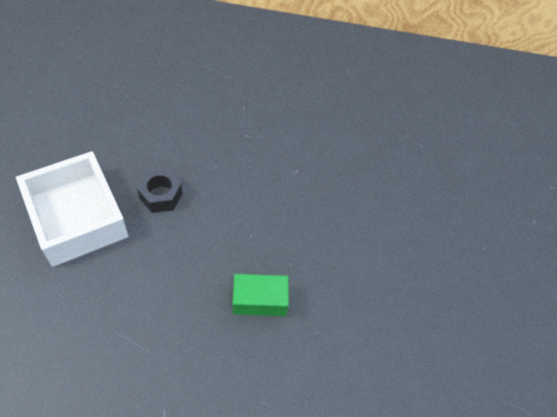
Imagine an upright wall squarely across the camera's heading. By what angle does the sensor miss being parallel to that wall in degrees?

57 deg

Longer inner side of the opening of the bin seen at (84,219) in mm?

64 mm

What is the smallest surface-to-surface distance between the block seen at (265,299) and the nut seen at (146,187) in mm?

87 mm

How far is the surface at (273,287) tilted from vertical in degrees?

90 deg

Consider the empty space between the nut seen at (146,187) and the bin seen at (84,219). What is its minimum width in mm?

21 mm

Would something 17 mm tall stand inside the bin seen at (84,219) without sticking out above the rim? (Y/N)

Y

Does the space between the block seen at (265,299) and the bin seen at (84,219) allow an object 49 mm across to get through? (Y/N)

Y

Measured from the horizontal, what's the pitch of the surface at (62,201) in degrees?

0 deg

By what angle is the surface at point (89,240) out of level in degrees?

90 deg

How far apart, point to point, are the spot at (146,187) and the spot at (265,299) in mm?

142 mm

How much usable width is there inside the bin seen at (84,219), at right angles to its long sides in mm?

53 mm

